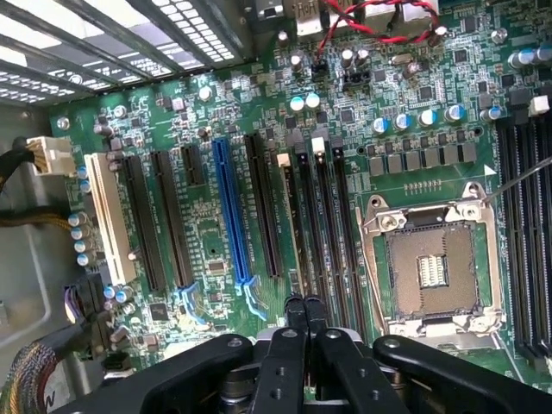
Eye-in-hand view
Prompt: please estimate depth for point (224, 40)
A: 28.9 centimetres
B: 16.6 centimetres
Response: B: 16.6 centimetres

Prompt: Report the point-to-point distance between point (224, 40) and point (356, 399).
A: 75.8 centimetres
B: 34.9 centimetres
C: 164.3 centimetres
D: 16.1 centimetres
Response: D: 16.1 centimetres

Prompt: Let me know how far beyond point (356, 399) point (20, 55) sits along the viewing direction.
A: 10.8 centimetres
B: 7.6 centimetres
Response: B: 7.6 centimetres

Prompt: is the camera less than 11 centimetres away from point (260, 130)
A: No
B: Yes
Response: A: No

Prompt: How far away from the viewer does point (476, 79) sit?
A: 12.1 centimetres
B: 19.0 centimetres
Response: B: 19.0 centimetres

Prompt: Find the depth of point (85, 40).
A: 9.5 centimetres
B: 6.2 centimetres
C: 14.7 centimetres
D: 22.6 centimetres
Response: C: 14.7 centimetres

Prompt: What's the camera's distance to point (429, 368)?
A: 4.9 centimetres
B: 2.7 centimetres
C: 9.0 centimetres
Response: C: 9.0 centimetres

